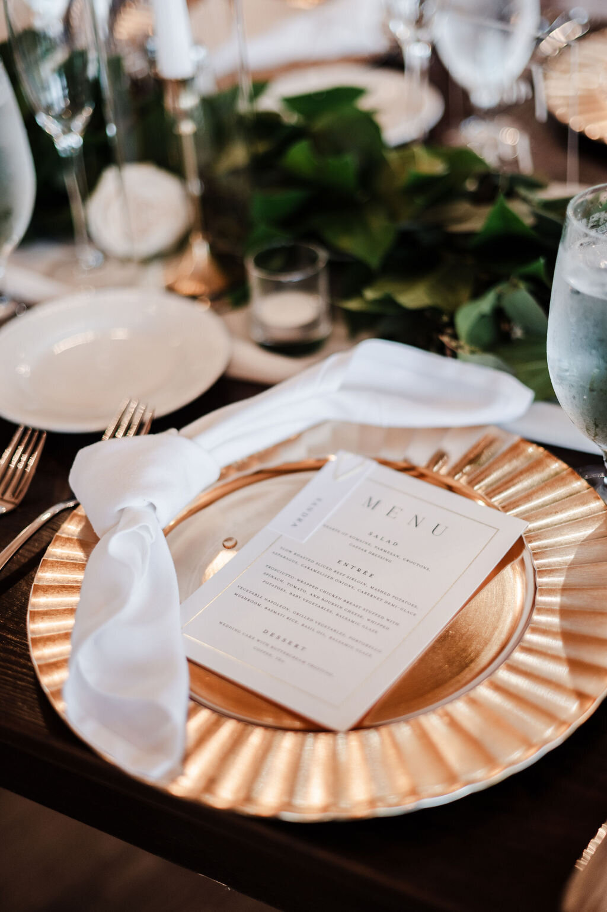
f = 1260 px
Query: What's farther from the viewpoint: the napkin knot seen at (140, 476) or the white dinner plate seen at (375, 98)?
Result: The white dinner plate.
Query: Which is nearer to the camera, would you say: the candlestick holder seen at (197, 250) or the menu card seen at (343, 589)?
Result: The menu card.
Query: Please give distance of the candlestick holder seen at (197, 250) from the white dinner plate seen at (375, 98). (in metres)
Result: 0.336 m.
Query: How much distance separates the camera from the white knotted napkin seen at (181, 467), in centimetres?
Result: 72.6 cm.
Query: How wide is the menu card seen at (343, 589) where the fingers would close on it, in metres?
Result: 0.112 m.
